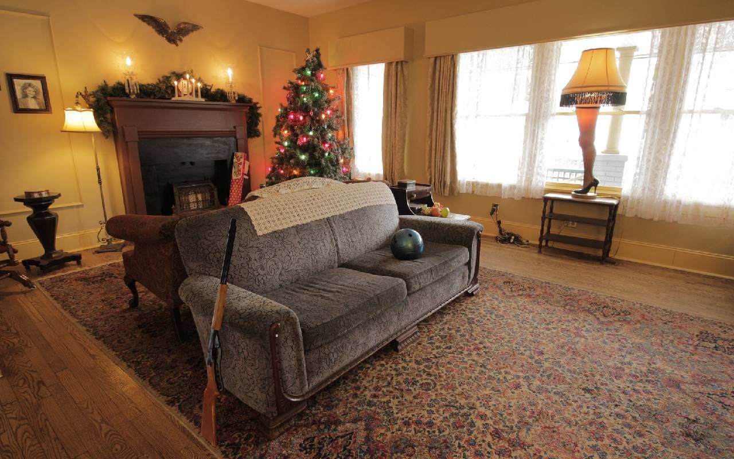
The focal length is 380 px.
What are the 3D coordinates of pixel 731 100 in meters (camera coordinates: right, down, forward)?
(3.14, -1.11, 3.24)

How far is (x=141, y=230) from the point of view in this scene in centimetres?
229

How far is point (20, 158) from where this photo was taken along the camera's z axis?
151 inches

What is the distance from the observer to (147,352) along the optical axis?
7.64ft

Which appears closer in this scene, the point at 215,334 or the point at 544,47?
the point at 215,334

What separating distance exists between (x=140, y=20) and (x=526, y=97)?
464 cm

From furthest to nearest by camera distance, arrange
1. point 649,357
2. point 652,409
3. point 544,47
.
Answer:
point 544,47, point 649,357, point 652,409

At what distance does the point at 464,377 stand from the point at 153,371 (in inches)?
69.2

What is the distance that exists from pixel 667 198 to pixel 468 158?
211cm

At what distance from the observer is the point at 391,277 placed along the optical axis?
90.4 inches

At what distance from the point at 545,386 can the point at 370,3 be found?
540 cm

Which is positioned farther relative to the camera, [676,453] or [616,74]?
[616,74]

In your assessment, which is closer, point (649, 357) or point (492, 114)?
point (649, 357)

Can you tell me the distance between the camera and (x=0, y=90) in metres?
3.68

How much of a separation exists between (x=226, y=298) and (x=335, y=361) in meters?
0.62

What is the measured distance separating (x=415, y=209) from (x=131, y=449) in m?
3.19

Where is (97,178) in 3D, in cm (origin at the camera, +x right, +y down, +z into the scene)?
(-311, -59, 436)

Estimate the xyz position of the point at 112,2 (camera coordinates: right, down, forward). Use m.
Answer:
(-2.89, -2.58, 4.28)

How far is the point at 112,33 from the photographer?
4.32 m

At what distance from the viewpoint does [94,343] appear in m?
2.43

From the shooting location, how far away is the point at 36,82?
3859 millimetres

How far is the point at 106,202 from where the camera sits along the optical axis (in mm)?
4508

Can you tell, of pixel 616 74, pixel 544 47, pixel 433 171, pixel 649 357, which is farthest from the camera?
pixel 433 171
